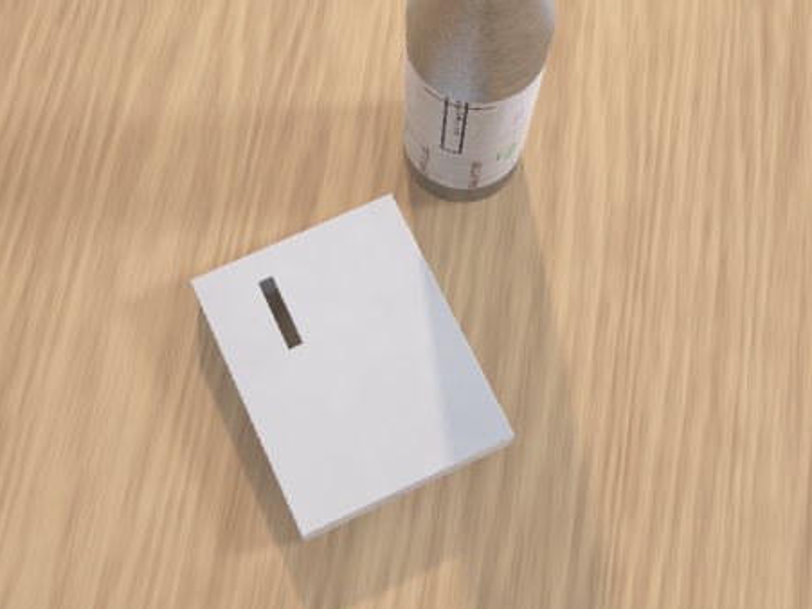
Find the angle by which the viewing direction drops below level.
Roughly 72°.
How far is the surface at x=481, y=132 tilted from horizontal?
Roughly 90°.
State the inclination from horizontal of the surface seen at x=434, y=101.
Roughly 90°.
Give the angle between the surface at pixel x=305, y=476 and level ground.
Roughly 0°.
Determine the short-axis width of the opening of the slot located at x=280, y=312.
Roughly 0.7 cm.
